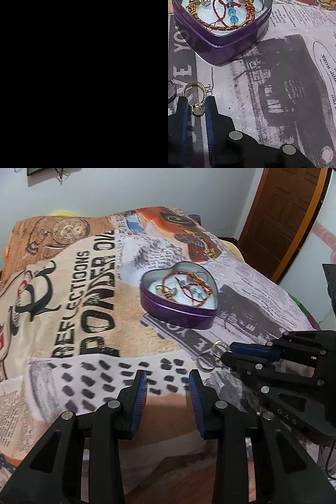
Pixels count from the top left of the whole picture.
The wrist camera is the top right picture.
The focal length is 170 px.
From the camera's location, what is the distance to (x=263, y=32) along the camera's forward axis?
0.170 metres

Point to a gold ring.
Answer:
[196,92]

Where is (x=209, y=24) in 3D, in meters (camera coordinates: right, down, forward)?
(-0.034, -0.050, 0.137)

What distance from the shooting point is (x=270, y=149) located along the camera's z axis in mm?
83

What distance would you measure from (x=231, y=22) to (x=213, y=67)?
0.140ft

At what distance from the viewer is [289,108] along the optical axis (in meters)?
0.134

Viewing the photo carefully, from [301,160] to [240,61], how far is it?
99 mm

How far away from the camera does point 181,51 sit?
0.140m

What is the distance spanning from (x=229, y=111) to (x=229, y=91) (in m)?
0.017

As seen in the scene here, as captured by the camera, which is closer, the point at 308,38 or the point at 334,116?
the point at 334,116

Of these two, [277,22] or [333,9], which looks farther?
[333,9]

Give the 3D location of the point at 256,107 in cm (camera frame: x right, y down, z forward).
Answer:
(0.4, 1.7, 12.8)

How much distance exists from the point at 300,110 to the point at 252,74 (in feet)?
0.163

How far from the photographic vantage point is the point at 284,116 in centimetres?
13.0

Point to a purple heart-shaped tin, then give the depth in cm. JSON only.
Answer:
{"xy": [221, 43], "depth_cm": 12.4}

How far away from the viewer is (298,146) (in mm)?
120

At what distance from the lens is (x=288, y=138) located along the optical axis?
122 millimetres

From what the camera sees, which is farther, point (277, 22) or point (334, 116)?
point (277, 22)

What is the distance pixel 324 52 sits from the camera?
0.582ft

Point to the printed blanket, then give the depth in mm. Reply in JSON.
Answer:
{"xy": [311, 71], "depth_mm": 159}
